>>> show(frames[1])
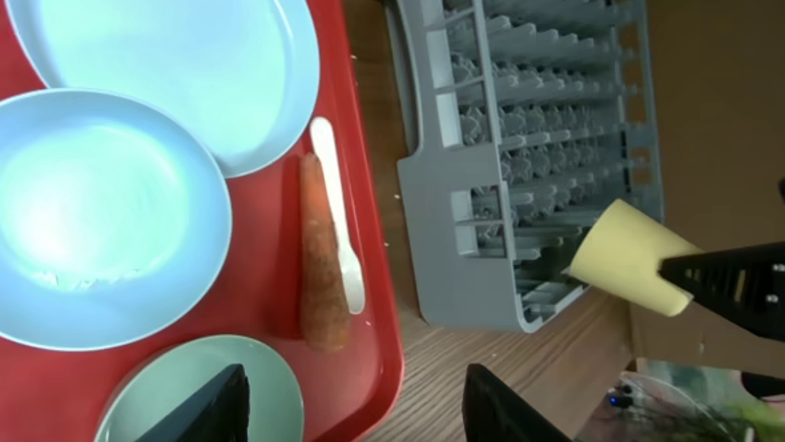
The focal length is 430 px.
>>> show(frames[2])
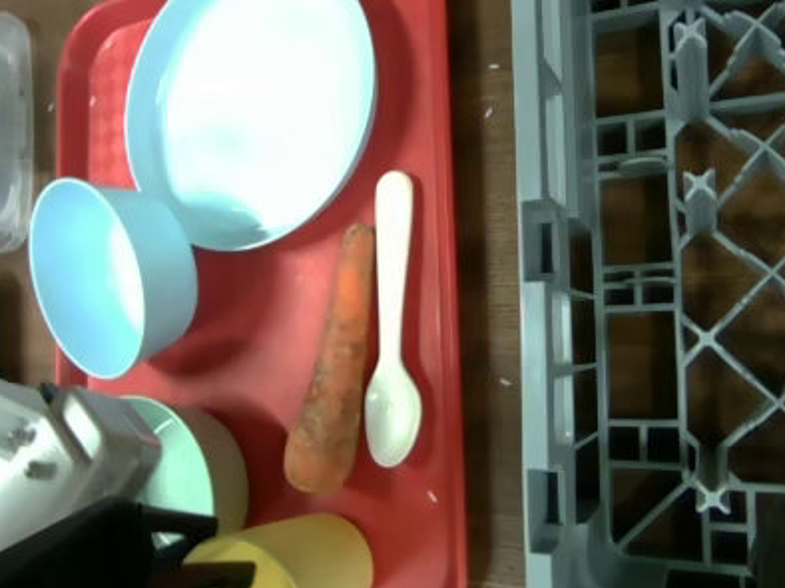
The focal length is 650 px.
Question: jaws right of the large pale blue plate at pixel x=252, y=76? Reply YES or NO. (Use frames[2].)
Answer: YES

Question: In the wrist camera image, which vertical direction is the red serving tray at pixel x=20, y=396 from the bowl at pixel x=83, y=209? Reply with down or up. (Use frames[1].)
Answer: down

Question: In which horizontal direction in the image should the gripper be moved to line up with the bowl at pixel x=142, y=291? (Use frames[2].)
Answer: left

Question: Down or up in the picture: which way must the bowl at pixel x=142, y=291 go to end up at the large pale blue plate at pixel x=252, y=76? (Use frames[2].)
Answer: up

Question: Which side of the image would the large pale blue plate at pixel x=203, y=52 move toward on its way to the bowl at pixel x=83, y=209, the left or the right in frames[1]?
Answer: left

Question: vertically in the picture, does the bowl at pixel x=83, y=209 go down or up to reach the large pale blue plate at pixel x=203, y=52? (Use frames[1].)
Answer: up

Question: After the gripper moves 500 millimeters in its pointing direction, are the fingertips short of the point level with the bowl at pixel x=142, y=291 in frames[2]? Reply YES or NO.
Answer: NO

